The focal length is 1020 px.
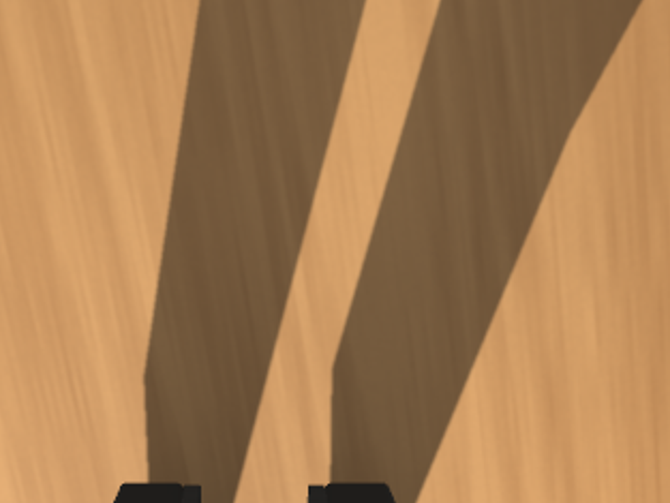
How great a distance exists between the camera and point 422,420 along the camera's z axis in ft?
0.359

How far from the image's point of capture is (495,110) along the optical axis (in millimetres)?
101

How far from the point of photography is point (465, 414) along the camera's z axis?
0.110 meters

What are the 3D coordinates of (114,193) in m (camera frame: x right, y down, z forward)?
(-0.022, -0.006, 0.100)

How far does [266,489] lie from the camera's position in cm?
11.1

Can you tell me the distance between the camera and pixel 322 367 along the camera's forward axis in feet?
0.351

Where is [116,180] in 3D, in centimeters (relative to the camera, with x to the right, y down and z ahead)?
(-2.2, -0.7, 10.0)

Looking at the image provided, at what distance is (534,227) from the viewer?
4.11 inches

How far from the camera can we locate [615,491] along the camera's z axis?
113 mm

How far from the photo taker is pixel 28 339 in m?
0.104

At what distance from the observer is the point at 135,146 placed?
0.099 metres
